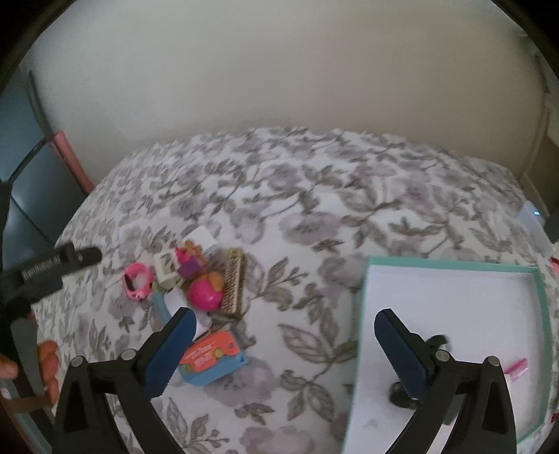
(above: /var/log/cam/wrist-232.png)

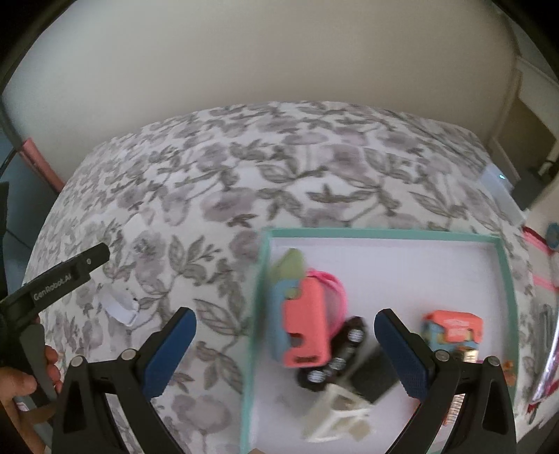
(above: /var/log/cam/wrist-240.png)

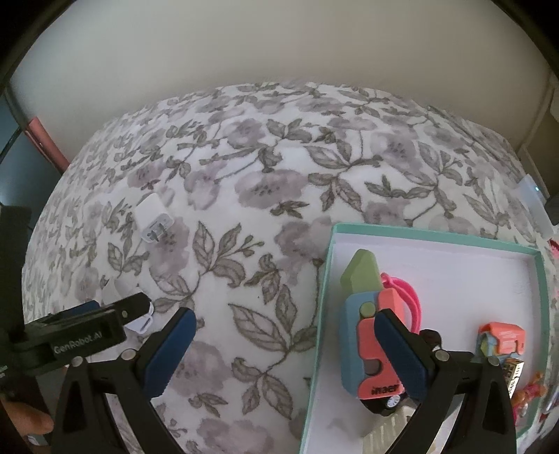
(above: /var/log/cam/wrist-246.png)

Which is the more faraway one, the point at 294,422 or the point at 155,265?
The point at 155,265.
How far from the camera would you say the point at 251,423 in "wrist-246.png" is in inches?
About 5.1 in.
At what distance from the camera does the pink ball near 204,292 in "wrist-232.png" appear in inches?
About 7.9 in.
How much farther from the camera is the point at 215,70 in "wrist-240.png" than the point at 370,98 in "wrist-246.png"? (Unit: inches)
2.6 in.
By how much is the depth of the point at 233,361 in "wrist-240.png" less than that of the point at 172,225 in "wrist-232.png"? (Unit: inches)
5.4 in.
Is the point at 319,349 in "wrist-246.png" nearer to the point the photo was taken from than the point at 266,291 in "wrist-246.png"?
Yep.
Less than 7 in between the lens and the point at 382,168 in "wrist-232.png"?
Nope.
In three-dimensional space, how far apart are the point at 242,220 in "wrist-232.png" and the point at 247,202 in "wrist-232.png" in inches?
About 1.4 in.
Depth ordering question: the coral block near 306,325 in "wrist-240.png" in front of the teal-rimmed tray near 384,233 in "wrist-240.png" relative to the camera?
Yep.
